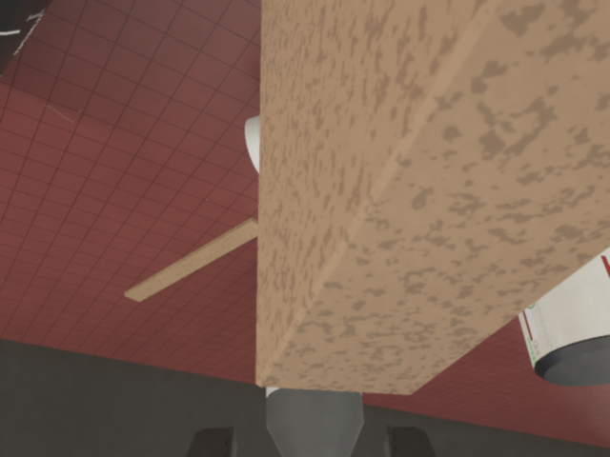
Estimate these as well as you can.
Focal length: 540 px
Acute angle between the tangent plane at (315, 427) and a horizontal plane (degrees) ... 62 deg
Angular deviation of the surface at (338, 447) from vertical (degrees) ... 29 deg
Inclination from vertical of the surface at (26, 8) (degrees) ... 38 deg
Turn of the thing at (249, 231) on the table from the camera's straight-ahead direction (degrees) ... 50 deg
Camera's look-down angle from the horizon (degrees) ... 34 deg
